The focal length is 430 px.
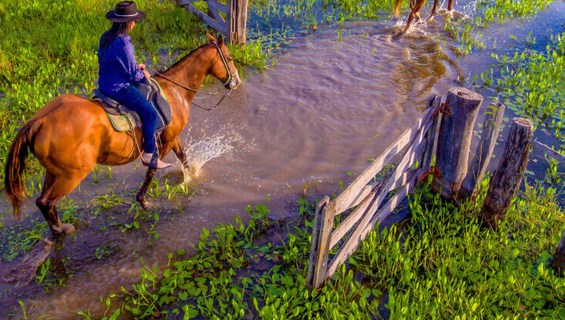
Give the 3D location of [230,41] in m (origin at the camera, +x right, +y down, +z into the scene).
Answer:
(-1.26, -2.83, 9.95)

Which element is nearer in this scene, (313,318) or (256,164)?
(313,318)

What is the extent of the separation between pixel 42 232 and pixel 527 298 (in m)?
5.66

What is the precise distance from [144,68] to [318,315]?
362 cm

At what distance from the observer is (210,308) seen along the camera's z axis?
4584 millimetres

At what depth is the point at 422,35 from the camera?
1156 cm

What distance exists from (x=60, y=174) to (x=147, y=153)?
112 cm

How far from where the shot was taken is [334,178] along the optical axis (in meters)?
6.72

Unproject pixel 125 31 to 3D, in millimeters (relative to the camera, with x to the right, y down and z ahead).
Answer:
(-1880, -1538, 4931)

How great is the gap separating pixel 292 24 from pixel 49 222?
8560 millimetres

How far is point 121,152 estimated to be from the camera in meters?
5.47

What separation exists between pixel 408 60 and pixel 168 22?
6045 millimetres

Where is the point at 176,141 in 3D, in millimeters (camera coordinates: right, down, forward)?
(-1560, -285, 6191)

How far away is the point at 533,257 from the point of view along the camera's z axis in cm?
530

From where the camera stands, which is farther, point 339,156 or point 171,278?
point 339,156

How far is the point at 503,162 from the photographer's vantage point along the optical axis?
5129 millimetres

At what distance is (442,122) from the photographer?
544 centimetres

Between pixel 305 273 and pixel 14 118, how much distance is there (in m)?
5.60

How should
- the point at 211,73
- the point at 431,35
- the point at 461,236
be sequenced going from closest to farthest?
the point at 461,236 < the point at 211,73 < the point at 431,35

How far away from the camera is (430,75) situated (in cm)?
976

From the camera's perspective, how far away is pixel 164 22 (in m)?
10.5

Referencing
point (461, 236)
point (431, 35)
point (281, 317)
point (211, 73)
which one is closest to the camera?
point (281, 317)
